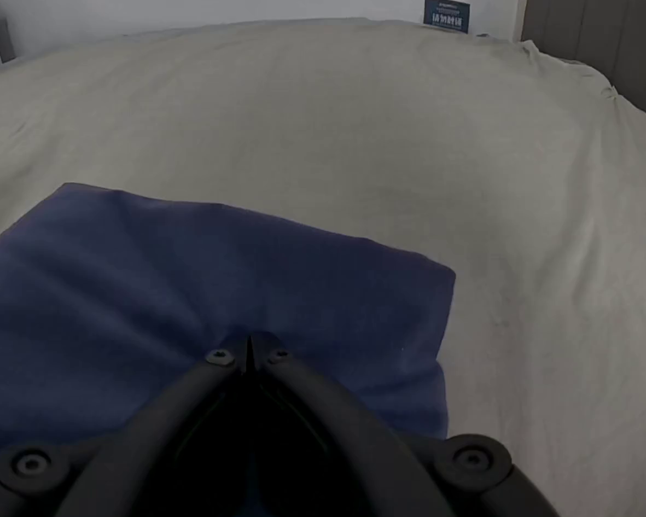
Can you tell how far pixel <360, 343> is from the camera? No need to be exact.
124 mm
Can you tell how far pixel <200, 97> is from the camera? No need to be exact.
292 mm
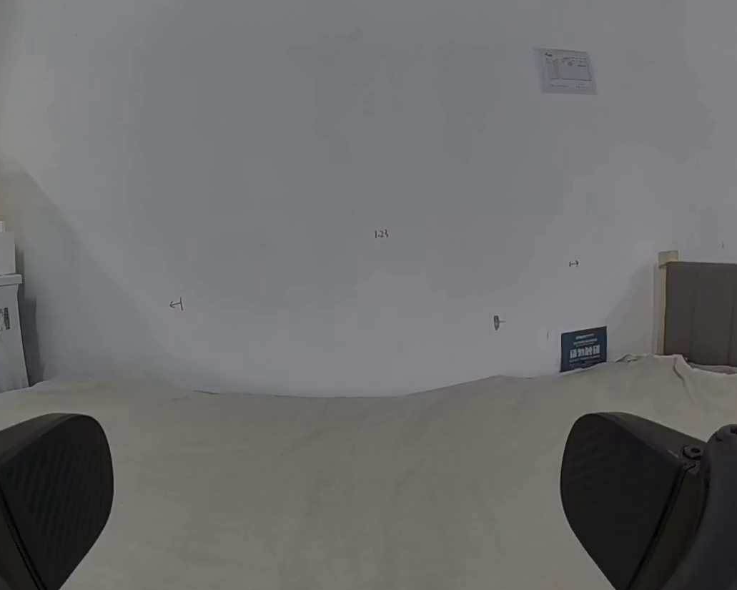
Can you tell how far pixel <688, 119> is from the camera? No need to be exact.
1139 mm
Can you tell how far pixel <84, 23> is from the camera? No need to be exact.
1050 mm
